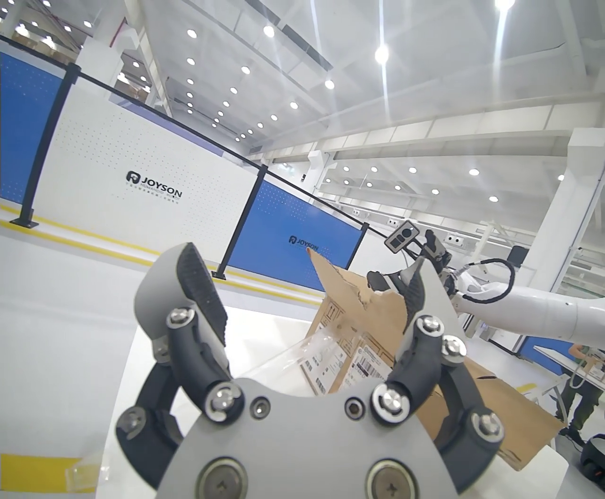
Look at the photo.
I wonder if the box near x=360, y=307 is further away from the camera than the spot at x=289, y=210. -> No
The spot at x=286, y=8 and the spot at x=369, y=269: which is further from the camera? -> The spot at x=286, y=8
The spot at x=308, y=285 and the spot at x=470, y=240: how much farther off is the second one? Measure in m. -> 2.91 metres
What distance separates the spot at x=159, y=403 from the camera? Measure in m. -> 0.07 metres
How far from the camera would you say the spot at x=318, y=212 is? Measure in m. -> 2.53 metres
